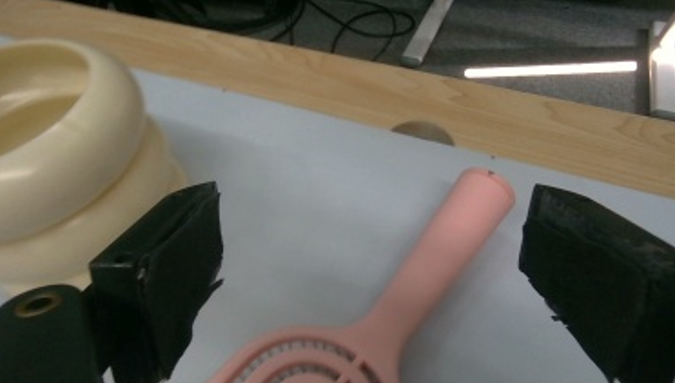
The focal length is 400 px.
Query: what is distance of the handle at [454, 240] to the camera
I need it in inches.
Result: 7.1 inches
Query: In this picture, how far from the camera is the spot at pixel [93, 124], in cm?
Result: 14.5 centimeters
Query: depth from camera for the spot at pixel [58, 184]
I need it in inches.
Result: 5.5 inches
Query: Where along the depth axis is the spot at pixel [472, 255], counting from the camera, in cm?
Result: 18.1 centimeters
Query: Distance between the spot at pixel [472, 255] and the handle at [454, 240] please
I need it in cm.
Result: 1.1 centimeters
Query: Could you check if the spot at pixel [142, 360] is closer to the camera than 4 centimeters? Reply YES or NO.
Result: NO
